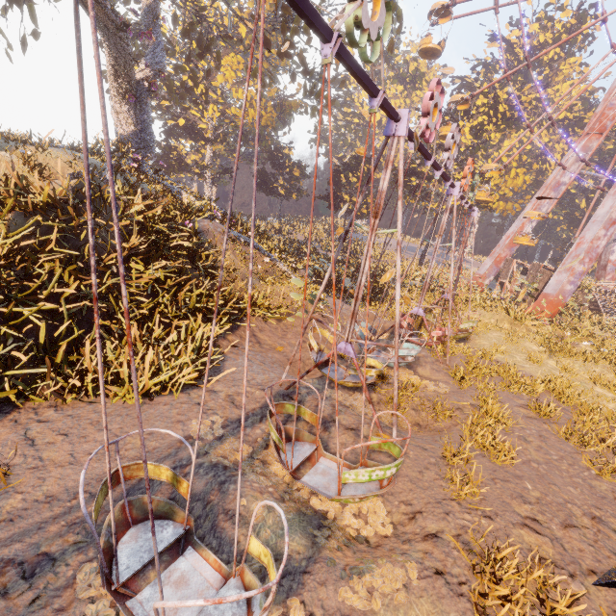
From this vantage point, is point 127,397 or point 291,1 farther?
point 127,397

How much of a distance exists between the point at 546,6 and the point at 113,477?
72.1m

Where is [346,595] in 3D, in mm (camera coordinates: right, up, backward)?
(461, -3485, -3736)

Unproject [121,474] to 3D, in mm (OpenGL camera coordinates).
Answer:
(-2269, -2034, -3752)

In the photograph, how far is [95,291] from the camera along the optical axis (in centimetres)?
224

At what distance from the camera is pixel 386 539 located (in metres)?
4.89

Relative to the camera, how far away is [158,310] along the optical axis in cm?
795

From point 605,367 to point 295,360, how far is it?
13745 mm

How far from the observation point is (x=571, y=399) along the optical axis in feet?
33.1

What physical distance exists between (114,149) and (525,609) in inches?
783

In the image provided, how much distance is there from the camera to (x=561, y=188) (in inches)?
1085

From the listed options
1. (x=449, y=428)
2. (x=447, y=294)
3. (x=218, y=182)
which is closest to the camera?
(x=449, y=428)

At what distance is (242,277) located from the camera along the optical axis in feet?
42.5

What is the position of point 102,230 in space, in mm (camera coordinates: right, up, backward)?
(-5353, 2018, -8023)

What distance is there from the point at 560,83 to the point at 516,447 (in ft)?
233

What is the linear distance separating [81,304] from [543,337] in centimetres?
1993

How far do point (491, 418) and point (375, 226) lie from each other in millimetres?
5978

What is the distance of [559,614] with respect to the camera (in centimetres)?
372

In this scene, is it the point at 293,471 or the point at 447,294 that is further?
the point at 447,294

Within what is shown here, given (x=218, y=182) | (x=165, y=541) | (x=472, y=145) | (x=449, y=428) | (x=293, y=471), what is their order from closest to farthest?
(x=165, y=541), (x=293, y=471), (x=449, y=428), (x=472, y=145), (x=218, y=182)

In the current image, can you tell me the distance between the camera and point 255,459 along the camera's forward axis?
5.87 meters

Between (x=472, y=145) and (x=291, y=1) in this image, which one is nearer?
(x=291, y=1)

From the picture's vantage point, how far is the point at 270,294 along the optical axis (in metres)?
13.0
